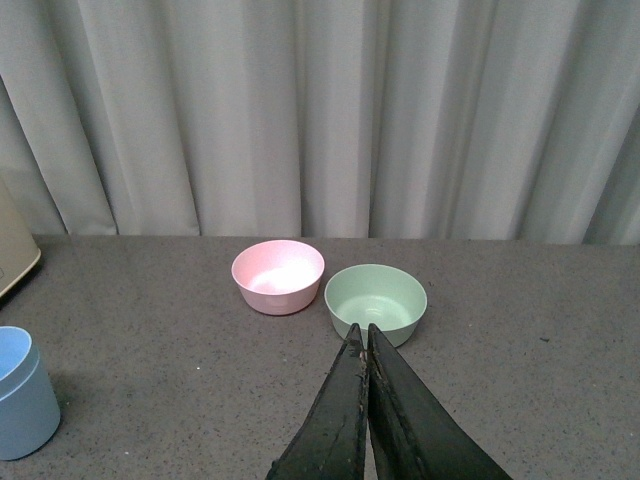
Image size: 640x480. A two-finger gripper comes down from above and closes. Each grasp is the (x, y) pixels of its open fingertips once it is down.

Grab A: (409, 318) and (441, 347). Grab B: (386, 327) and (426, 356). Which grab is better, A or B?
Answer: B

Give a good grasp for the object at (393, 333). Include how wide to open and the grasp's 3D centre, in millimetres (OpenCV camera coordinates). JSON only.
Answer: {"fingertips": [[363, 348], [441, 342]], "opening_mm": 89, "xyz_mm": [91, 111, 440]}

